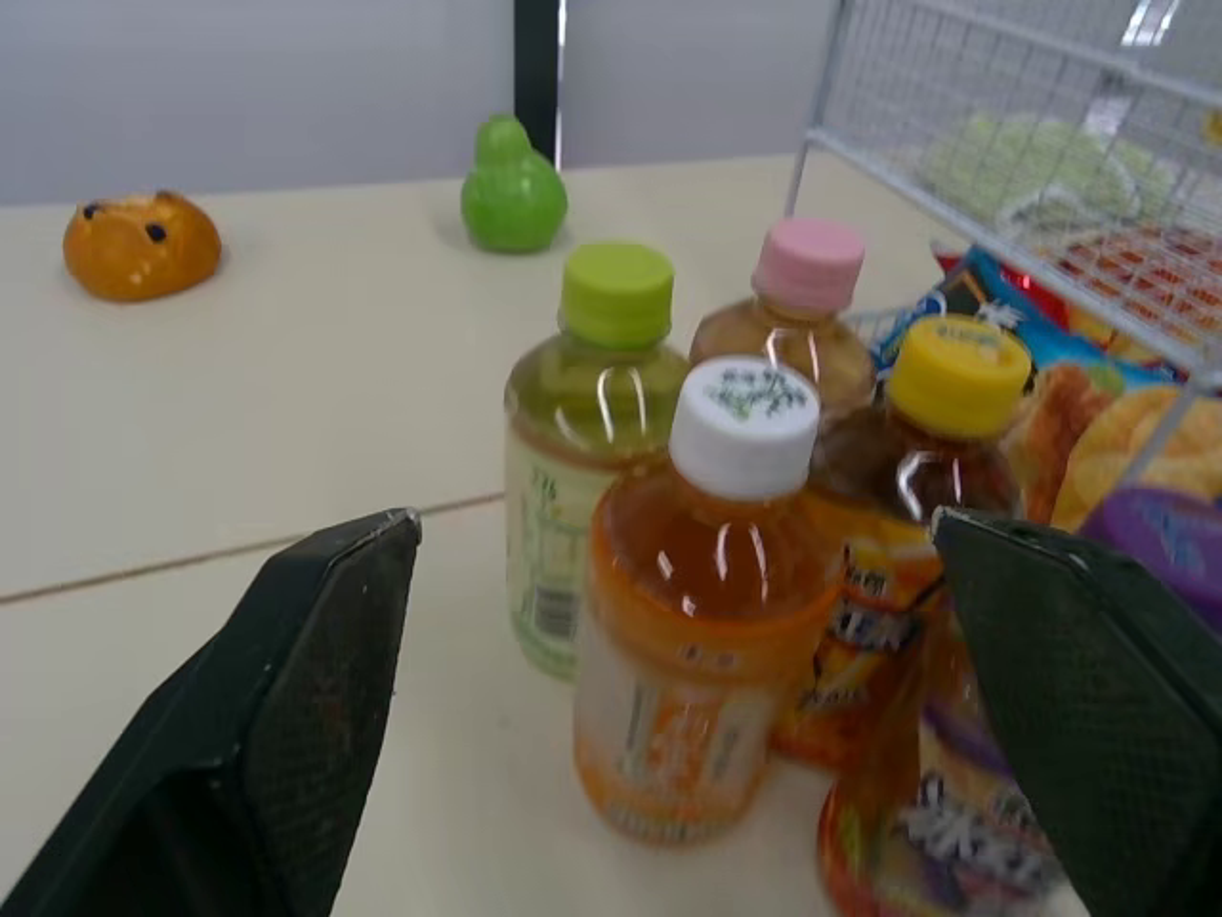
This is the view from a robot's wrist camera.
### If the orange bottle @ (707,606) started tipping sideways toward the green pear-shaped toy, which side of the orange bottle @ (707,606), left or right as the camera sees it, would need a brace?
left

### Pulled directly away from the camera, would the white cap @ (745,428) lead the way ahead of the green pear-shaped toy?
no

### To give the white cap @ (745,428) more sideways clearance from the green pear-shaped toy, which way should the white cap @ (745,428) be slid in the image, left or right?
right

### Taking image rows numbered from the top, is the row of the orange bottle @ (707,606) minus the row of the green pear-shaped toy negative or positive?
positive

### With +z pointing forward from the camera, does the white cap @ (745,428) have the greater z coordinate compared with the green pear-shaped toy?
no

